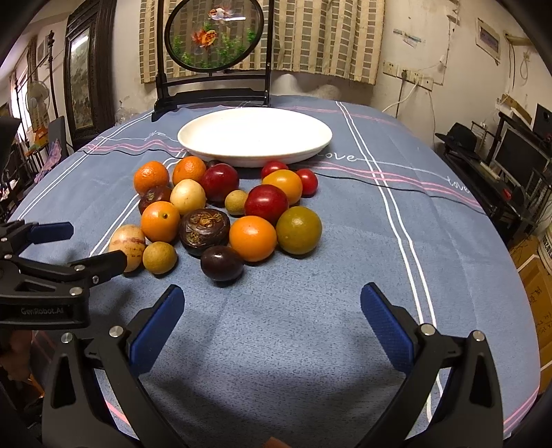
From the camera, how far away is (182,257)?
164 millimetres

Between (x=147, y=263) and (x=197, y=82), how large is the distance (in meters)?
1.340

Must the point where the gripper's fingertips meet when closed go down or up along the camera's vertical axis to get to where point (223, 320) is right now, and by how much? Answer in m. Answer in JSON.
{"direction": "down", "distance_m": 0.027}

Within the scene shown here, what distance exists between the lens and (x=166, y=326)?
81 mm

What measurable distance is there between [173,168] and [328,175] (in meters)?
0.216

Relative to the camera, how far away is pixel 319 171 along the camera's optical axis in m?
0.276

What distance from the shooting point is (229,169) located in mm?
210

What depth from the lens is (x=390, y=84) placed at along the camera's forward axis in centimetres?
87.1

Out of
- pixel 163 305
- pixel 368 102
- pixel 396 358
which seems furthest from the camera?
pixel 368 102

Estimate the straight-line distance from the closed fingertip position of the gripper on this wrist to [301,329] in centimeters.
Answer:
3.6

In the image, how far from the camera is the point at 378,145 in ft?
1.170

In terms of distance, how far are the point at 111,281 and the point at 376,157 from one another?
39.7cm

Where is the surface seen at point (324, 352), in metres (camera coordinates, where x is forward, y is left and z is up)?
(0.114, -0.032, -0.080)

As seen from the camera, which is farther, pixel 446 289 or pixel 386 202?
pixel 386 202

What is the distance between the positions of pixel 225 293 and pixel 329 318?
0.247 ft

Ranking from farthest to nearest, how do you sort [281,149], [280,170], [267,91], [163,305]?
1. [267,91]
2. [281,149]
3. [280,170]
4. [163,305]

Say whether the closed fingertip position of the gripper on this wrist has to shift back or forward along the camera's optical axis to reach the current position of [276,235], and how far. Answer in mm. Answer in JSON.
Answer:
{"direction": "forward", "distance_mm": 39}

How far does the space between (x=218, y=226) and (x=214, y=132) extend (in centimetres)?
27.5

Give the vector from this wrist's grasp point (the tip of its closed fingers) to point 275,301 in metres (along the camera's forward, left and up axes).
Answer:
(0.012, -0.001, -0.016)

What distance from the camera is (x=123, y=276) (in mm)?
145

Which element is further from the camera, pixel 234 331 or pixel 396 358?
pixel 234 331

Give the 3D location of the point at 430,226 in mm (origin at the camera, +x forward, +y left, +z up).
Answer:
(201, -185, -2)

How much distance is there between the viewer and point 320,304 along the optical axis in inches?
5.51

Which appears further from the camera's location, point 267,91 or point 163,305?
point 267,91

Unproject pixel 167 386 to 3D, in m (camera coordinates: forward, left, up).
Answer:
(0.088, 0.064, -0.097)

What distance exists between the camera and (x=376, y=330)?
84 millimetres

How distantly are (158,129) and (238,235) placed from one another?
16.76 inches
